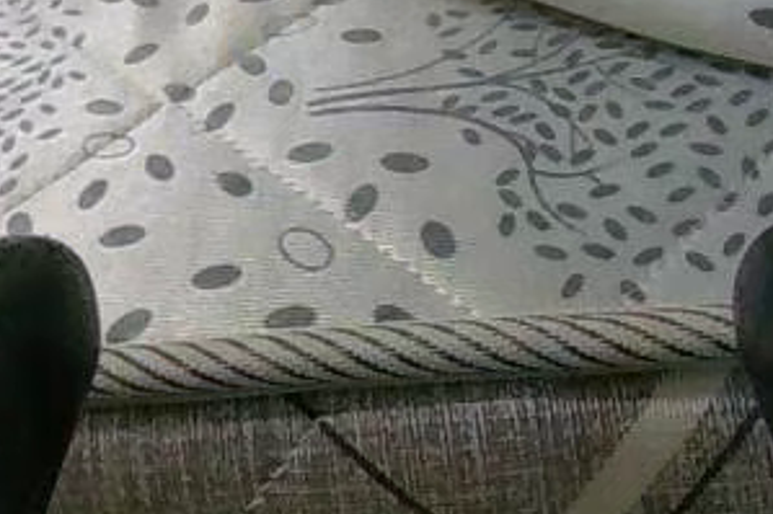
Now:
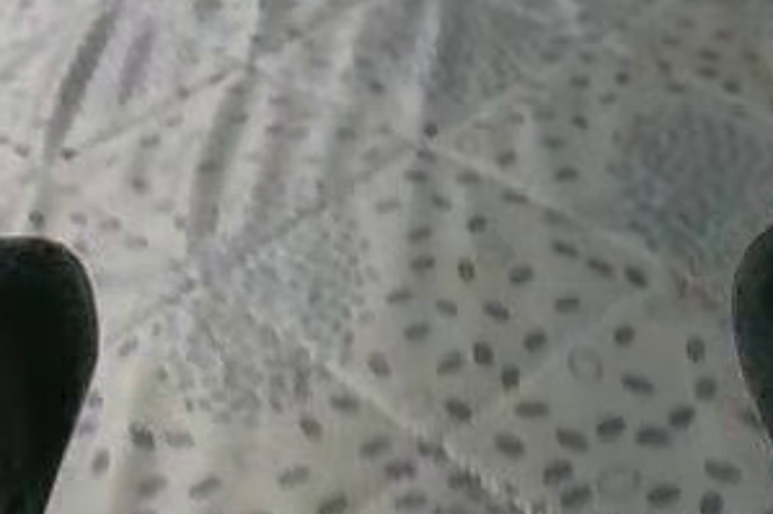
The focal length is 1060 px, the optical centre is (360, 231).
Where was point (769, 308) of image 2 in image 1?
on the gripper
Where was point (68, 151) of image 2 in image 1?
out of view
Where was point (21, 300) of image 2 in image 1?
on the gripper
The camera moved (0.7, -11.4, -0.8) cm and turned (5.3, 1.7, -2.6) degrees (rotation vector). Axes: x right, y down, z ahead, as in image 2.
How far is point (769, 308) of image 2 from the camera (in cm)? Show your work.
Match in image 1: it moves with the camera, so can't triangulate
Depth by eye ≈ 9.6 cm
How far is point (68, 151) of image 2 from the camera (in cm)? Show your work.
Match in image 1: out of view, so can't triangulate
Depth by eye ≈ 40.6 cm
